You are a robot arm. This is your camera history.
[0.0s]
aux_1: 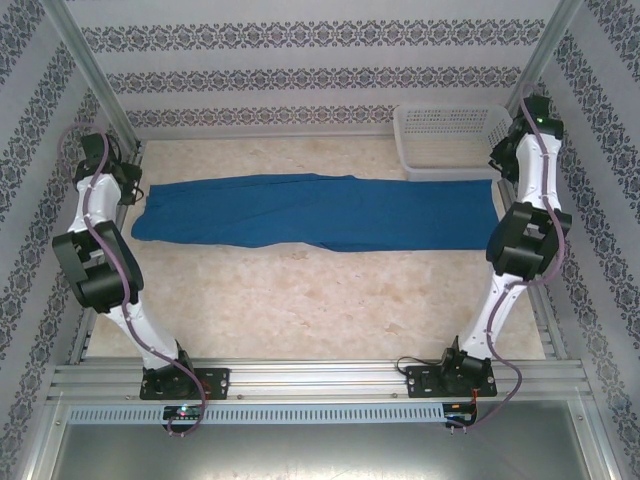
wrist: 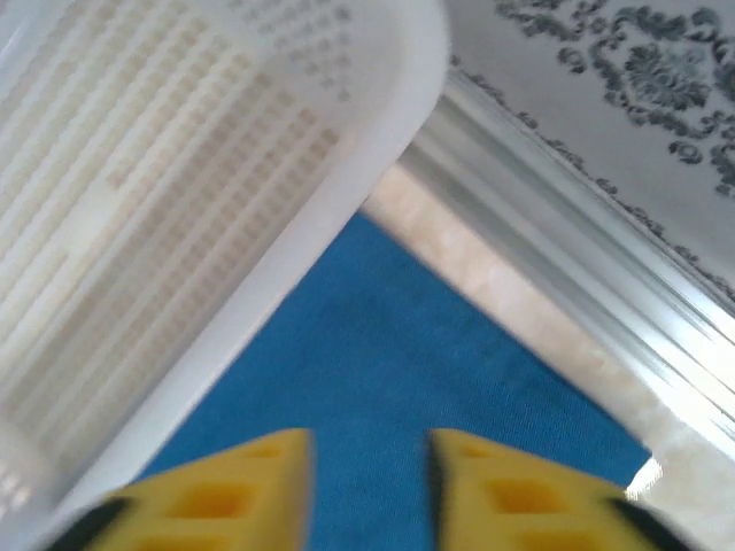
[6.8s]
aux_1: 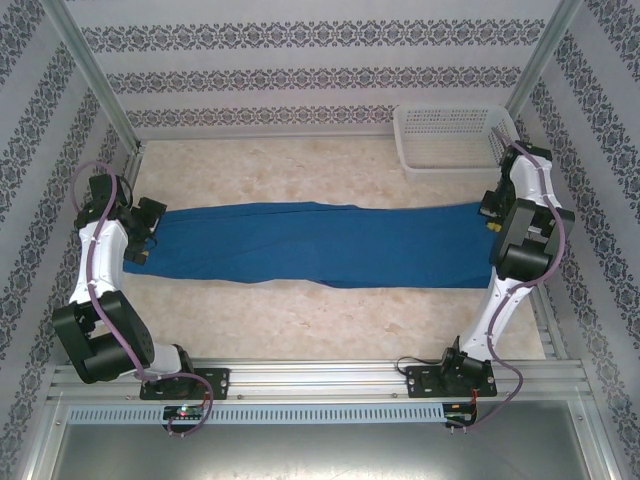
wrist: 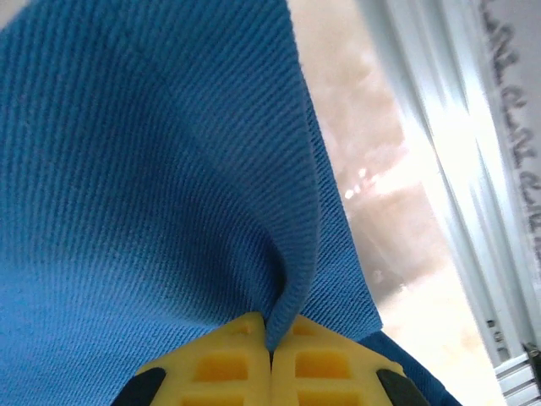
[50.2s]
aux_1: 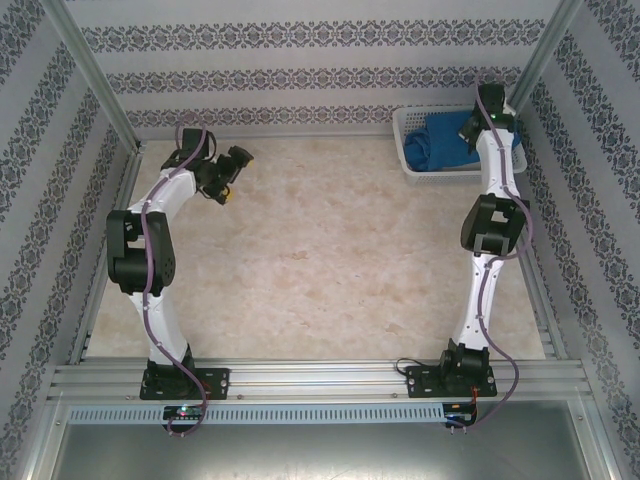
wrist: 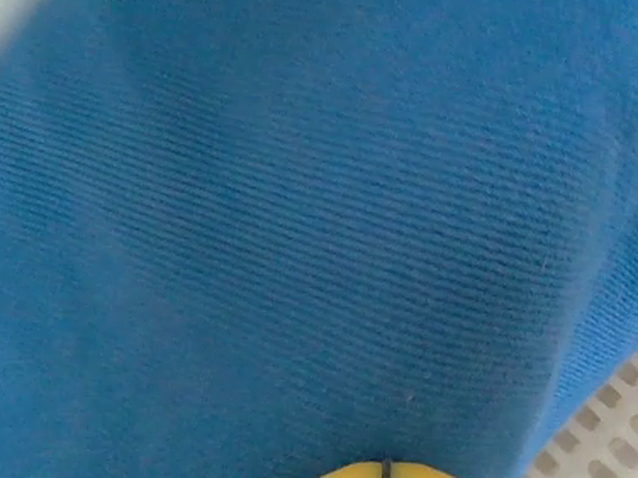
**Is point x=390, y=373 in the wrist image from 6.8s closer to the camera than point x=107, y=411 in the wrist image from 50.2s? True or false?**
True

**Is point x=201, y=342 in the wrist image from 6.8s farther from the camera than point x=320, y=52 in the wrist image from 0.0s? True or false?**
False

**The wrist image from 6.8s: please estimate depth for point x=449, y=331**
~20 cm

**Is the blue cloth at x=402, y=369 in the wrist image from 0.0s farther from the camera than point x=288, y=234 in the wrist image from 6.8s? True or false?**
True

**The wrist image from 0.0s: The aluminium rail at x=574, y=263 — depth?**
~23 cm

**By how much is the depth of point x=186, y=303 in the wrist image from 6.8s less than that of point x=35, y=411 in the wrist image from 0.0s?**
15 cm

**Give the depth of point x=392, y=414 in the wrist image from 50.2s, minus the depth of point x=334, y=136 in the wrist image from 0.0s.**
-14 cm

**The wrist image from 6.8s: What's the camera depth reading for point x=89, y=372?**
~14 cm

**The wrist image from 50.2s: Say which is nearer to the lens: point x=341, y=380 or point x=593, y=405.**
Point x=341, y=380

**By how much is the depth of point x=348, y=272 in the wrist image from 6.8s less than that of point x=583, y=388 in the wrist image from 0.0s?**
10 cm

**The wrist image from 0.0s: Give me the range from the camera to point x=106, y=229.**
~26 cm

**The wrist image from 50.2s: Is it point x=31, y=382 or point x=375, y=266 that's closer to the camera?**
Point x=375, y=266

